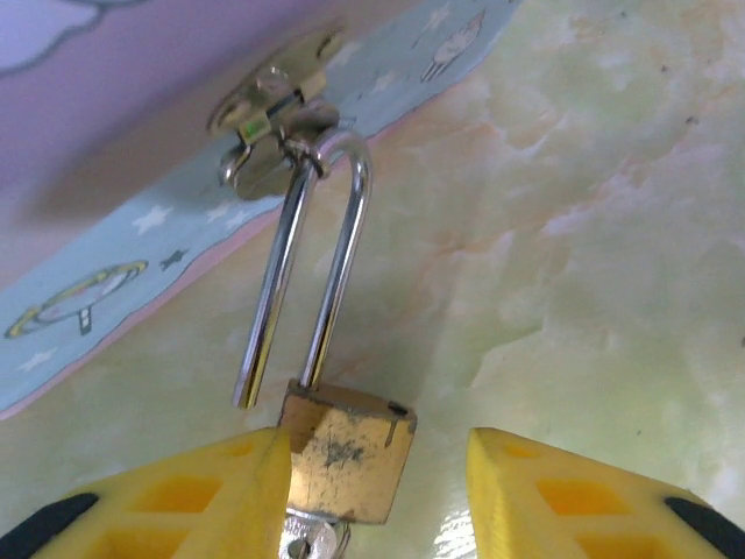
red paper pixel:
Red paper not visible
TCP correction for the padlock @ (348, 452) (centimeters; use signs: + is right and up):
[-0.6, -0.8]
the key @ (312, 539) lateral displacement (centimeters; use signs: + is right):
-1.5
